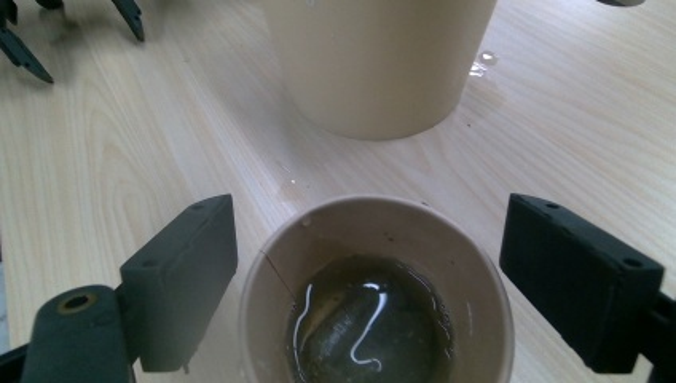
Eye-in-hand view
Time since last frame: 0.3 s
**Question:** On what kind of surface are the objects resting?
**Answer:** A light wood-grain surface.

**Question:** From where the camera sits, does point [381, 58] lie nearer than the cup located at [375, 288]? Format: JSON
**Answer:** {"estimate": false}

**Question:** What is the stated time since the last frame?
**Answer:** The stated time since the last frame is 0.3 s.

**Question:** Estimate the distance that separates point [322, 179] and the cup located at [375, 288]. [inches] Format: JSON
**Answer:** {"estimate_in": 3.8}

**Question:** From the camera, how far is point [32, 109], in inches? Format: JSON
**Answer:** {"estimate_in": 10.6}

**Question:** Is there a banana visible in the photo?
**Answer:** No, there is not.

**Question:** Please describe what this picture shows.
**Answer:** Two dark gripper fingers are positioned on either side of a beige cup containing dark liquid, with another beige container standing behind it on a light wood-grain surface.

